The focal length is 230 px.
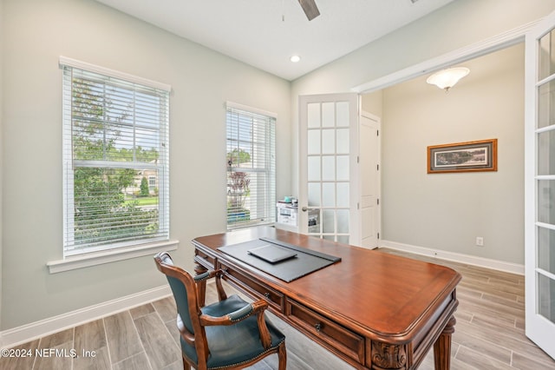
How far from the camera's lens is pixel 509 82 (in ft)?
10.4

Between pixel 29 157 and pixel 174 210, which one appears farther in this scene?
pixel 174 210

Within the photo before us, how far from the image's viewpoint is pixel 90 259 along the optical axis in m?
2.15

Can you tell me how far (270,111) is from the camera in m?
3.68

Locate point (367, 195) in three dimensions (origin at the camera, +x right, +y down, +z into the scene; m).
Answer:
(1.59, 0.19, 4.12)

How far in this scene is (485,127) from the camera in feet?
11.1

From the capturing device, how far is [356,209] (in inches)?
118

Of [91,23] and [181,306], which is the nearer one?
[181,306]

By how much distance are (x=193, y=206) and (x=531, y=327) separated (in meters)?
3.33

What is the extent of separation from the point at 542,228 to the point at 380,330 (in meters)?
2.01

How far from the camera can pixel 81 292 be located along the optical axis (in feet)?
6.98

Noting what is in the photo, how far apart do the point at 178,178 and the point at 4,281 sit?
5.16ft

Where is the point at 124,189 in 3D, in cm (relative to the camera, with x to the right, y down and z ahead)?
(-158, 5, 240)

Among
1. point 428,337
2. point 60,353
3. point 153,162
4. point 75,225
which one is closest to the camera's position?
point 428,337

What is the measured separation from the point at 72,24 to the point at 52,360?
9.03 ft

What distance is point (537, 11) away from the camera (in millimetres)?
1810

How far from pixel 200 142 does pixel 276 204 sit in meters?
1.54

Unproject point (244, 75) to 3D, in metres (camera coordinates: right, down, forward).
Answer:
(-0.48, -1.57, 3.35)

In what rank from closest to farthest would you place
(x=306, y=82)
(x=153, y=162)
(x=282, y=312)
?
(x=282, y=312), (x=153, y=162), (x=306, y=82)

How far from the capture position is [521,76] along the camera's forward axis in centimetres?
307

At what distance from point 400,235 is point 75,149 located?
4757mm

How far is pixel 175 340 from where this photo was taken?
190 cm
